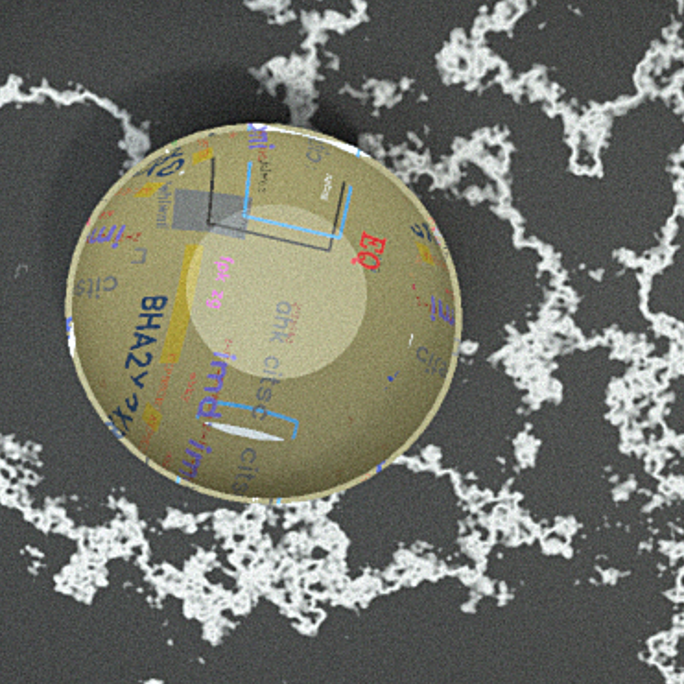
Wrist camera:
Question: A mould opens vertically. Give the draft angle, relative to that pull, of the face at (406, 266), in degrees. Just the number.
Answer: 44

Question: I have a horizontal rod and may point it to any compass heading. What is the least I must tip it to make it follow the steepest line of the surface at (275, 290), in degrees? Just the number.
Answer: 0

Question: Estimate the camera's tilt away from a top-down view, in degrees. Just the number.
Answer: 18

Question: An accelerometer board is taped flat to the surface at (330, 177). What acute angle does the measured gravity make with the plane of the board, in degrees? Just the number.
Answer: 44

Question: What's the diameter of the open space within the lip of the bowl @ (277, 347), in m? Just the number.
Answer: 0.09

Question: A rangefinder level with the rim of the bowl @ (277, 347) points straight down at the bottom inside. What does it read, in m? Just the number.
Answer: 0.03

